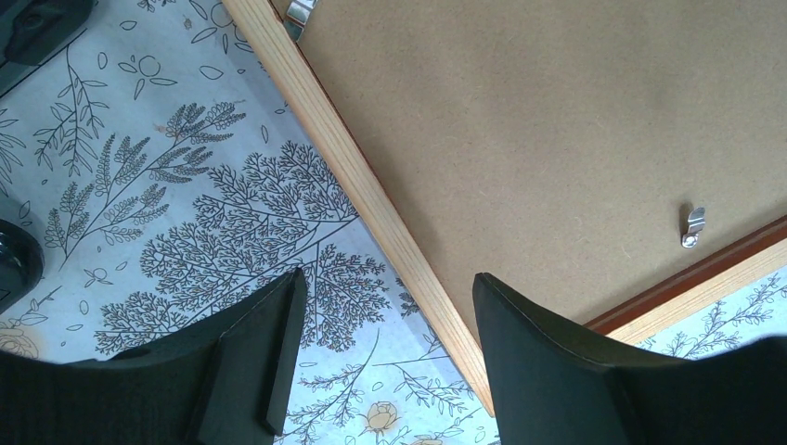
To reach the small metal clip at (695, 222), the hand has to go right.
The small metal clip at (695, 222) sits 19 cm from the camera.
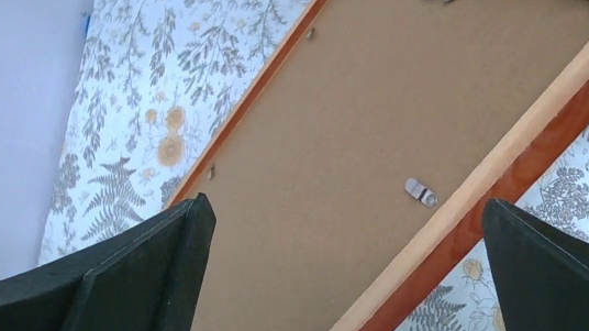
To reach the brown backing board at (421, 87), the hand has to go right.
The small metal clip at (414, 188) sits 25 cm from the camera.
